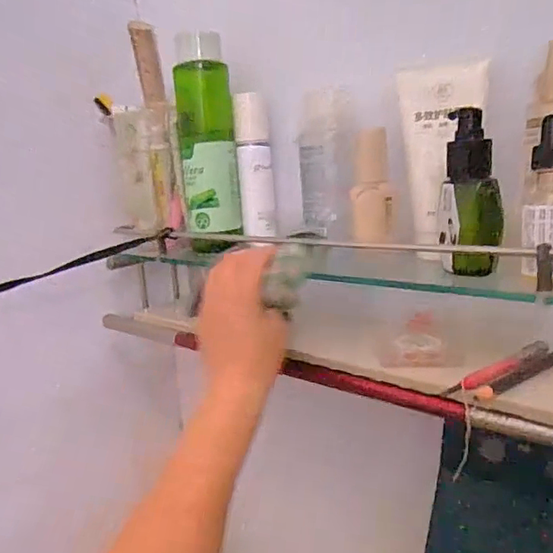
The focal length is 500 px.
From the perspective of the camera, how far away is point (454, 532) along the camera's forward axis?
417mm

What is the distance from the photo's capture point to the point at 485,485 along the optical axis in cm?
40.9

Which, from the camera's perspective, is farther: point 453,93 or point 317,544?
point 317,544

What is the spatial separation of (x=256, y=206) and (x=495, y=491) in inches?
13.50

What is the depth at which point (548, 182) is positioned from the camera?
0.31m

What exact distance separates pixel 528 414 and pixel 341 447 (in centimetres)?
36.3

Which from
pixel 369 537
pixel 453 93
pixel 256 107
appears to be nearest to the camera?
pixel 453 93

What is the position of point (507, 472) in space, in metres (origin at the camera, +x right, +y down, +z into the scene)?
(0.184, 0.155, 0.400)

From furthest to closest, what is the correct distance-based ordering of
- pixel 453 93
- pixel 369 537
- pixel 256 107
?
pixel 369 537 → pixel 256 107 → pixel 453 93

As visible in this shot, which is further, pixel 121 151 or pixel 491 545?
pixel 121 151

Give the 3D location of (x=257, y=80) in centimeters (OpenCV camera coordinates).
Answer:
(-1.9, -19.8, 51.0)

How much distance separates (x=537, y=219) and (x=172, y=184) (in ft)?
1.25

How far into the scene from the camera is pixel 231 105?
0.52 meters

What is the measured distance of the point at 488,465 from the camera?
1.336ft

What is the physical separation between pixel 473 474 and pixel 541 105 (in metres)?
0.29

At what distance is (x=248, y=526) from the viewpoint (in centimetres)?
63.4

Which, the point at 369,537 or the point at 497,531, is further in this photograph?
the point at 369,537

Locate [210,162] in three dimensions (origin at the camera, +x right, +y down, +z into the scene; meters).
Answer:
(-0.067, -0.117, 0.514)

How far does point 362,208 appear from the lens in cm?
41.6

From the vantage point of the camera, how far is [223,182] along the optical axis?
52.4 centimetres

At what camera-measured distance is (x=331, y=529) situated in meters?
0.63

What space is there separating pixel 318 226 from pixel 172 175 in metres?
0.20

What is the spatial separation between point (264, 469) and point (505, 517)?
0.32 meters
